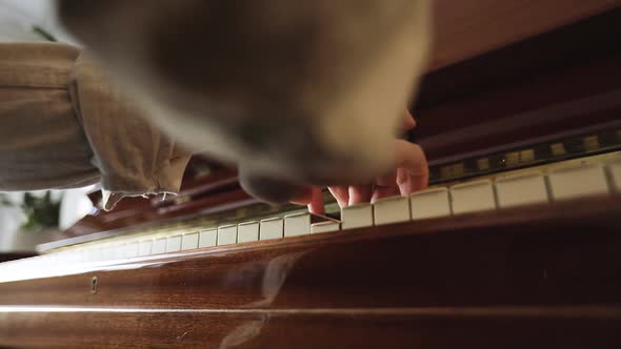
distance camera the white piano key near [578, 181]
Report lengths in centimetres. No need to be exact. 19 centimeters
